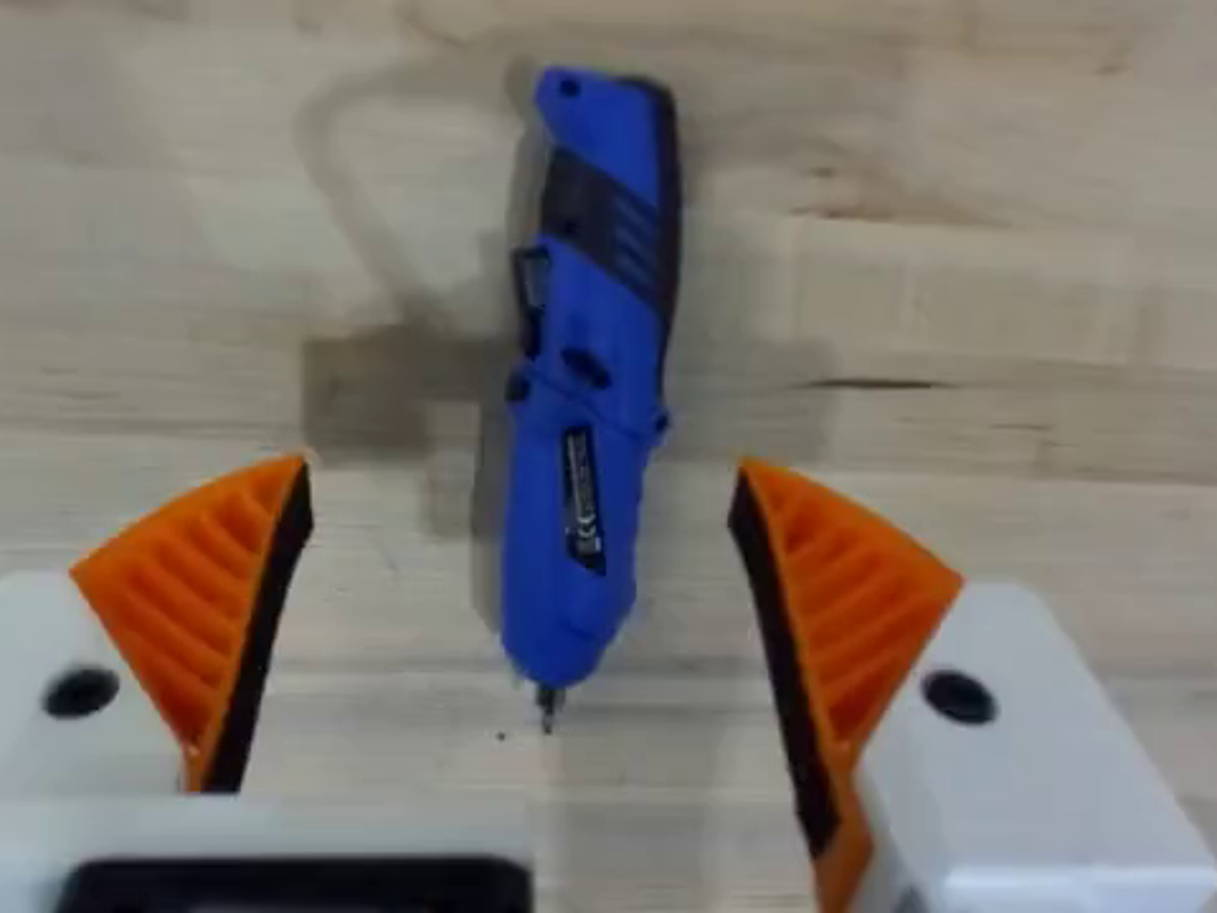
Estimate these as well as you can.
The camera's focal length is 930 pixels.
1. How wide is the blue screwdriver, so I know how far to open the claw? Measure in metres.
0.050 meters
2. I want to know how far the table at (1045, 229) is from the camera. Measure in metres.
0.330 meters
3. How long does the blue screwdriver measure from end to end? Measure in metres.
0.196 meters
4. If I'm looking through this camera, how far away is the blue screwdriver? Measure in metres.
0.290 meters
